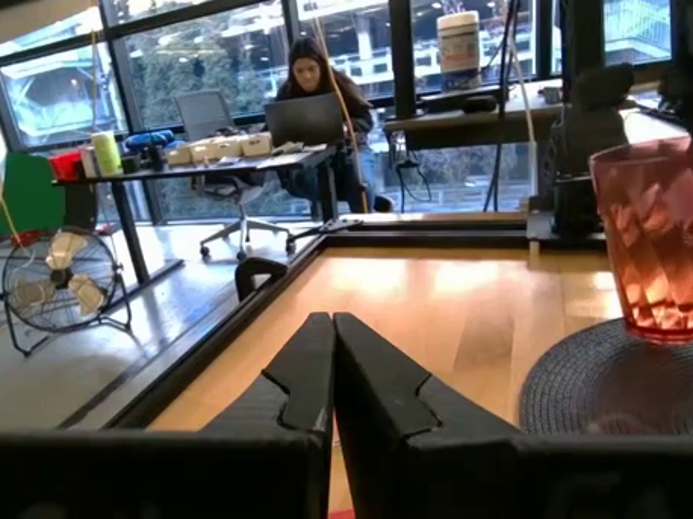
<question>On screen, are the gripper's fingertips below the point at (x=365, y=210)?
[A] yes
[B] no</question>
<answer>[A] yes</answer>
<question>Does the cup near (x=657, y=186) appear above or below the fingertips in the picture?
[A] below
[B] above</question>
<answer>[B] above</answer>
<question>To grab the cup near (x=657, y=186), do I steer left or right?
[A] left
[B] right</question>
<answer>[B] right</answer>
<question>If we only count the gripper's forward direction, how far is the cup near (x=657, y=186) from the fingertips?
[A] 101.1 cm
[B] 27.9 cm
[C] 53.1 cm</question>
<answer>[B] 27.9 cm</answer>
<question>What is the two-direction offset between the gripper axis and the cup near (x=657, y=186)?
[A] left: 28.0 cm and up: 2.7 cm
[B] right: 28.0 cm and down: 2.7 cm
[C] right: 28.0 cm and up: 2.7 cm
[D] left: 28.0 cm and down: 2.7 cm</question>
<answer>[B] right: 28.0 cm and down: 2.7 cm</answer>
